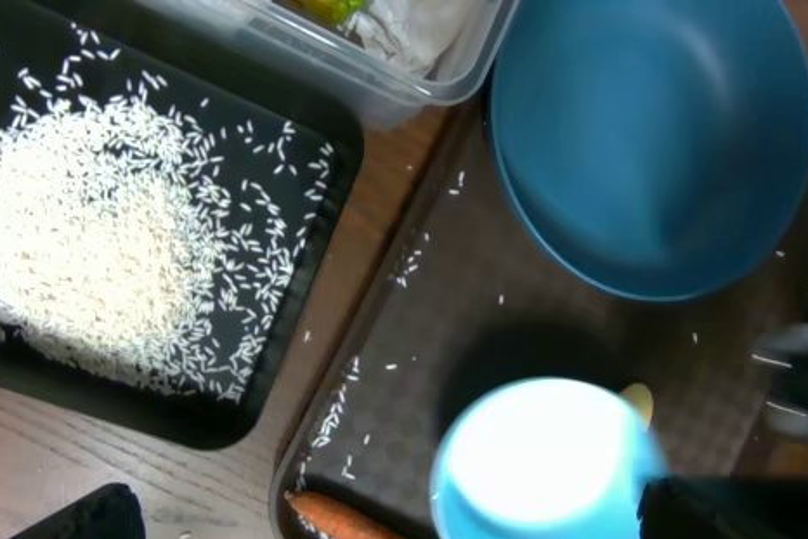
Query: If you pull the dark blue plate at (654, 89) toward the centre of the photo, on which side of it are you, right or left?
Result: Left
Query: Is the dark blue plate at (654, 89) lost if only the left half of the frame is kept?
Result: Yes
